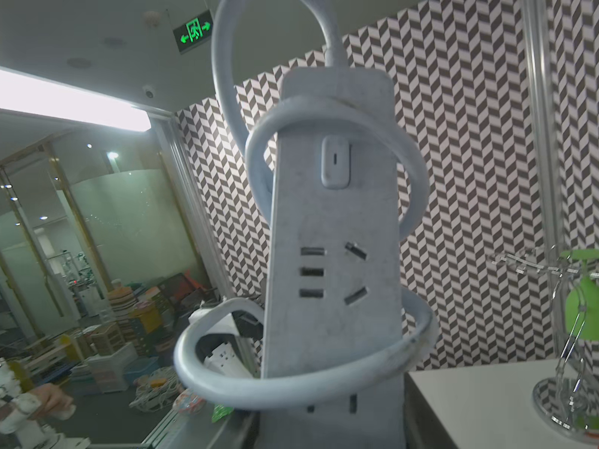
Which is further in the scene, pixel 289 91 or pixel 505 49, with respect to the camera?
pixel 505 49

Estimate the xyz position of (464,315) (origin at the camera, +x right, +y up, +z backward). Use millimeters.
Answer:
(488, -251, -708)

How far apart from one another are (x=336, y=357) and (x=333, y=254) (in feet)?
0.092

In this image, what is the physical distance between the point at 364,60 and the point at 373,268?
71.7cm

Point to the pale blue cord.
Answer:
[291, 385]

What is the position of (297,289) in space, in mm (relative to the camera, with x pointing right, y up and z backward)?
(0, -19, -76)

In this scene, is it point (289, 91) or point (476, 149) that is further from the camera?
point (476, 149)

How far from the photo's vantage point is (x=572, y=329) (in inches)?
19.68

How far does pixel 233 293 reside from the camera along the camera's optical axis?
0.922 metres

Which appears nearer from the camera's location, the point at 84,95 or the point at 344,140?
the point at 344,140

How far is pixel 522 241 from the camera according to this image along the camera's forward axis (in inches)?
24.61

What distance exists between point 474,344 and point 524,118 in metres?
0.584

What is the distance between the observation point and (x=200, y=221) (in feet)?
2.891

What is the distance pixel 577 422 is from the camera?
46.4 cm

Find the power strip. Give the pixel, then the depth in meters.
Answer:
(331, 271), 0.077 meters

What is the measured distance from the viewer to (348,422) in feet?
0.237

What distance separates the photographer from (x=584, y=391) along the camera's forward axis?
0.501m

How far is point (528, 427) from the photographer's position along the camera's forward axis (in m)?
0.498

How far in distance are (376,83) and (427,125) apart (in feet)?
2.141
